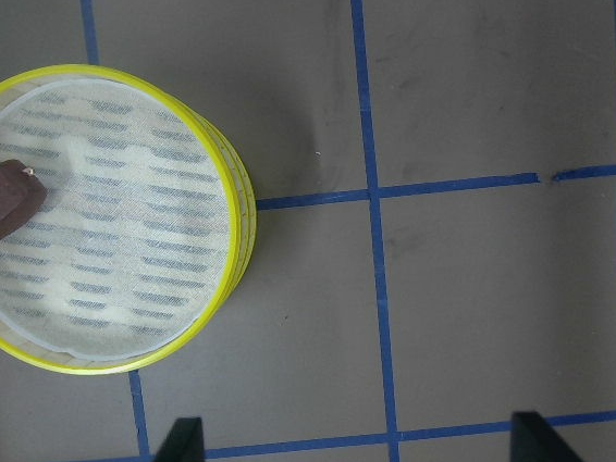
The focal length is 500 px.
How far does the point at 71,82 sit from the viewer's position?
14.28 inches

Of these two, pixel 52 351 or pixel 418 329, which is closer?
pixel 52 351

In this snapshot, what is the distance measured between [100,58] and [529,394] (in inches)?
20.10

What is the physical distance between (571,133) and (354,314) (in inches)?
10.31

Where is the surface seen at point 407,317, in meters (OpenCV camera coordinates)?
(0.095, 0.083, 0.476)

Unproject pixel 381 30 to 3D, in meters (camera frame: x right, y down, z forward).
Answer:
(0.066, -0.180, 0.451)

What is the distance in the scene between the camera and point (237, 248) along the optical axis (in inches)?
13.81

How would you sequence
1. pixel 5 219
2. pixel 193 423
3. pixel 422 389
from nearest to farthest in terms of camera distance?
pixel 193 423 → pixel 5 219 → pixel 422 389

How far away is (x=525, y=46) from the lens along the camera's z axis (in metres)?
0.450

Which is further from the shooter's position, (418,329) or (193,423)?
(418,329)

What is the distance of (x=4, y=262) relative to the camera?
0.388 metres

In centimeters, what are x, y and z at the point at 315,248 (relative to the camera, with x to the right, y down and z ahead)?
(0.7, 1.6, 47.1)

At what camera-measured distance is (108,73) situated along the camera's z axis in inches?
13.59

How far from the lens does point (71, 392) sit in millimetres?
490

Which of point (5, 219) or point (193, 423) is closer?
point (193, 423)

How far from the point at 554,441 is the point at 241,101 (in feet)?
1.301

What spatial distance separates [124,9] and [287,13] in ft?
0.479

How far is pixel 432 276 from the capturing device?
472 millimetres

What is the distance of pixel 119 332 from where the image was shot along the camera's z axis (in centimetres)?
39.0

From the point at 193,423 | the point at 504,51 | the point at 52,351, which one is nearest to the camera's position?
the point at 193,423

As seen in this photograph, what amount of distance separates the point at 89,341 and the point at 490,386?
362mm

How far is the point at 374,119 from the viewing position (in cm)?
45.9

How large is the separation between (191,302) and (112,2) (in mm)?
281
